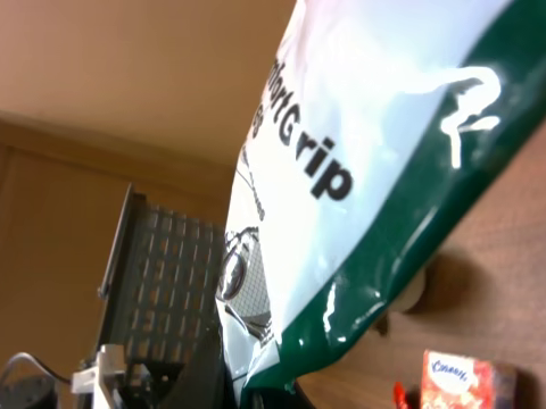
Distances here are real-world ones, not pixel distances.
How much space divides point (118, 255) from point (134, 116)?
50.7 cm

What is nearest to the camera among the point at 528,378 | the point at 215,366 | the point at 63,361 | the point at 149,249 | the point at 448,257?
the point at 215,366

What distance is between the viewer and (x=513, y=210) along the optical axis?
285 millimetres

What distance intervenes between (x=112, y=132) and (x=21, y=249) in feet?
1.302

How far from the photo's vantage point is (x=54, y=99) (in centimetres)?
85.0

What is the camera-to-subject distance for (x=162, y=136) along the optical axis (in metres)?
0.981

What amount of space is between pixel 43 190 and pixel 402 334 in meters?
0.978

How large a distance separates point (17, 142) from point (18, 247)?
0.935 ft

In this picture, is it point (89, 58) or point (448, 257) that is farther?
point (89, 58)

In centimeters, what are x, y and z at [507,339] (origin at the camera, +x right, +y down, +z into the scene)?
(16.0, 9.2, 26.8)

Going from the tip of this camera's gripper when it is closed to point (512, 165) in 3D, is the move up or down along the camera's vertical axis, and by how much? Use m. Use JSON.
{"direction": "up", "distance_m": 0.064}

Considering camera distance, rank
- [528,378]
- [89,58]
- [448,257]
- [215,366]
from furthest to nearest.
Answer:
1. [89,58]
2. [448,257]
3. [528,378]
4. [215,366]

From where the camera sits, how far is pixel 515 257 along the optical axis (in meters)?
0.276

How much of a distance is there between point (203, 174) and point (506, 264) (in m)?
0.912

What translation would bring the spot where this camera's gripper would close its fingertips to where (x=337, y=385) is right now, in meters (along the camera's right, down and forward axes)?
(0.082, 0.172, 0.333)

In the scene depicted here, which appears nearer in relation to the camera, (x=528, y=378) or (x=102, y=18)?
(x=528, y=378)

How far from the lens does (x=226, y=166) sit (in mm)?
1118

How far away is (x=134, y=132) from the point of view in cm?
96.6

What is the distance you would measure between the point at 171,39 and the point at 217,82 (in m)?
0.133

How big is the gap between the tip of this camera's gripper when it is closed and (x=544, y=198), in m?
0.263

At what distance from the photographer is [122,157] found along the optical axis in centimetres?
103.5

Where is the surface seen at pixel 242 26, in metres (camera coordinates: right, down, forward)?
(-0.052, -0.299, 0.615)

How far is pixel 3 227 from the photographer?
91.1cm

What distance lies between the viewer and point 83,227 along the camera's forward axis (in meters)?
0.982

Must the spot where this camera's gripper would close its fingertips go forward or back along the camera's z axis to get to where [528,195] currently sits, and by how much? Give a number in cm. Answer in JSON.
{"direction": "forward", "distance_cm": 18.4}

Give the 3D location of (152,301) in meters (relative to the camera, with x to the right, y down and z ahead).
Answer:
(-0.170, 0.138, 0.509)

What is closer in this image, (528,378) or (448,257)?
(528,378)
